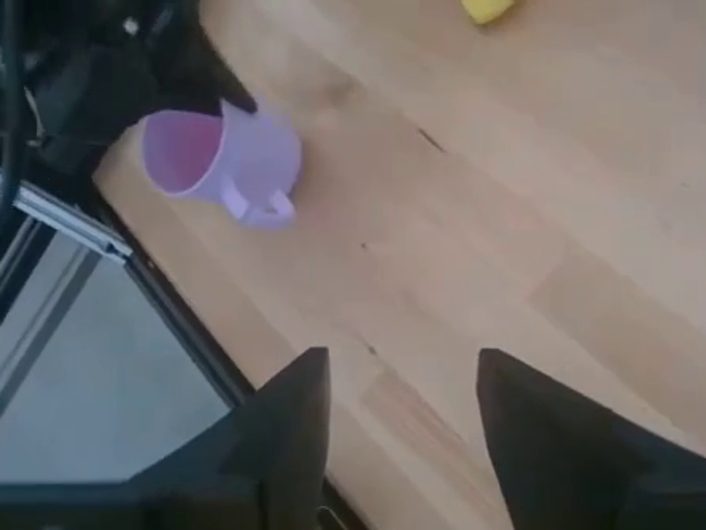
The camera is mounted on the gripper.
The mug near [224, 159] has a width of 7 cm.
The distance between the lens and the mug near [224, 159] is 34 cm.
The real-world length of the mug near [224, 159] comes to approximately 11 cm.
